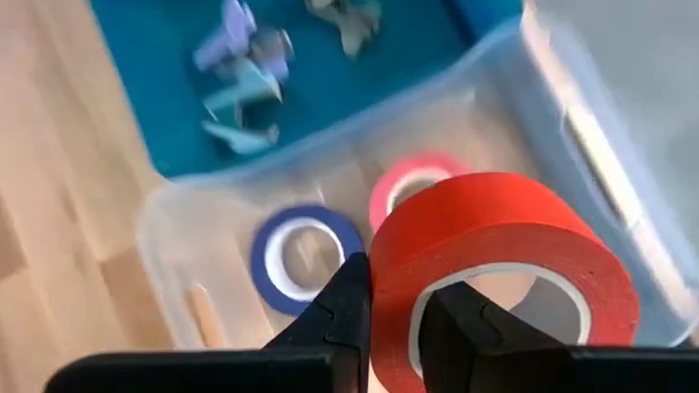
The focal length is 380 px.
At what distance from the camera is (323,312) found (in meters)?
0.070

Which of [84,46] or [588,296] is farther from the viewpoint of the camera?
[84,46]

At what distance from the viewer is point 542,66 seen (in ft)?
0.716

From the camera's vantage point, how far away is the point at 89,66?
0.257 m

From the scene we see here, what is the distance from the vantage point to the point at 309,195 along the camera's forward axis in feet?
0.773

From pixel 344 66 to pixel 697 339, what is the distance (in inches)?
9.86

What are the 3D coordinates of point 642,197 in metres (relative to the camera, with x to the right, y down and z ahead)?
(0.173, 0.000, 0.217)

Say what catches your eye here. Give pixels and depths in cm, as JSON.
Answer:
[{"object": "red tape roll", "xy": [497, 267], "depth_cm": 7.8}]

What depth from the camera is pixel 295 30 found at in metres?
0.242

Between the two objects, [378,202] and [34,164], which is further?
[34,164]

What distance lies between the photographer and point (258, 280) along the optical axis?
204 mm

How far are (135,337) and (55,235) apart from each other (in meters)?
0.086

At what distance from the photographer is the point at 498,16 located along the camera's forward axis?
18.4cm

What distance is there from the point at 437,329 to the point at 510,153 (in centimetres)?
17.9

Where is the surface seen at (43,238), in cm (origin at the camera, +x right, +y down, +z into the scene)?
(-20.0, 2.7, 24.8)

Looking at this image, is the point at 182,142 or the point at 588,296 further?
the point at 182,142

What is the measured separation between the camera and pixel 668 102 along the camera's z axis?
0.231 meters

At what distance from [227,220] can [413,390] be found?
176 millimetres
